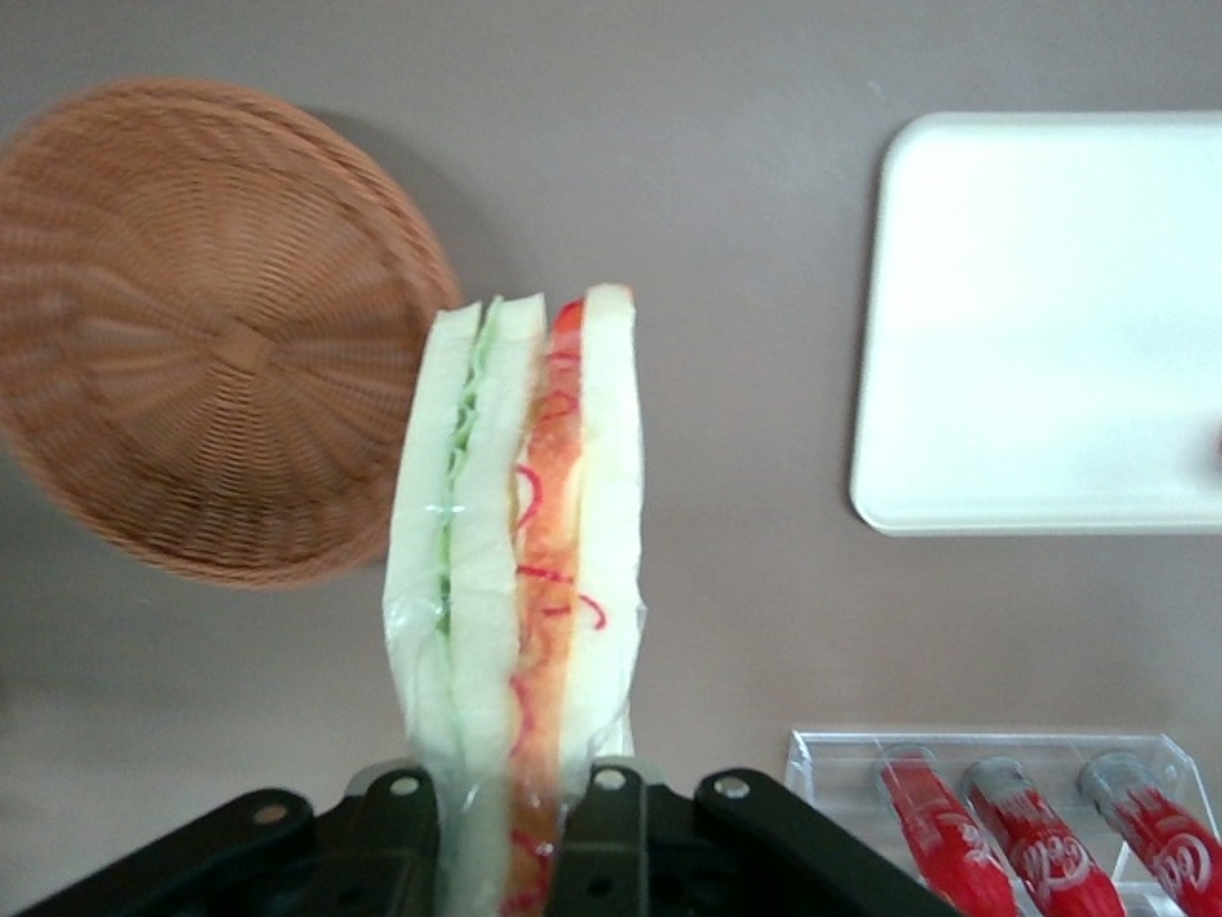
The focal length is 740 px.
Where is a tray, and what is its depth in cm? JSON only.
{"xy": [1053, 325], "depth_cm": 48.2}
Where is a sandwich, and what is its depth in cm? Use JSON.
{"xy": [518, 595], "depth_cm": 13.1}
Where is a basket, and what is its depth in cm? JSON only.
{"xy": [201, 325], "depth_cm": 45.7}
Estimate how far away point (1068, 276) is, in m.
0.472
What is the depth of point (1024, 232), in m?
0.462
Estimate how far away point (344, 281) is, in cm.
44.8
